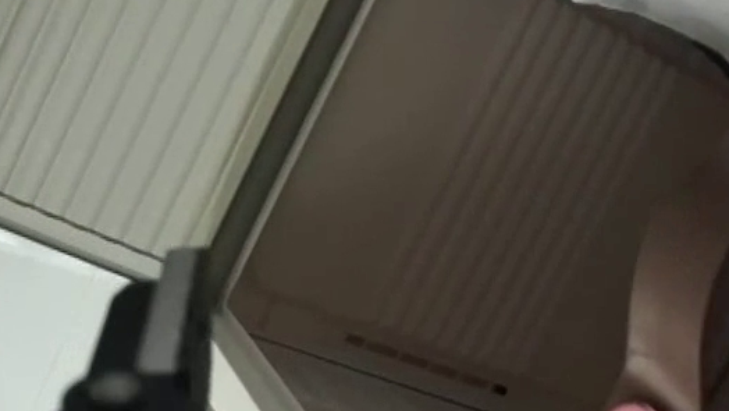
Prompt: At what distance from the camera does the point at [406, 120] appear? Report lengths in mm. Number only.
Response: 440

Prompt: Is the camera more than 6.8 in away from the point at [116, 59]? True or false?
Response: True.

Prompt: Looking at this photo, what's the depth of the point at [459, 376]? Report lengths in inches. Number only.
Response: 19.7

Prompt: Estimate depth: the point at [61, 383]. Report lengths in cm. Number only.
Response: 123.8

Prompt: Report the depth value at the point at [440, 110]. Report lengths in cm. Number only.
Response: 44.5

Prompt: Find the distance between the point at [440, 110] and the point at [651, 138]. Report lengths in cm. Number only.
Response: 11.1

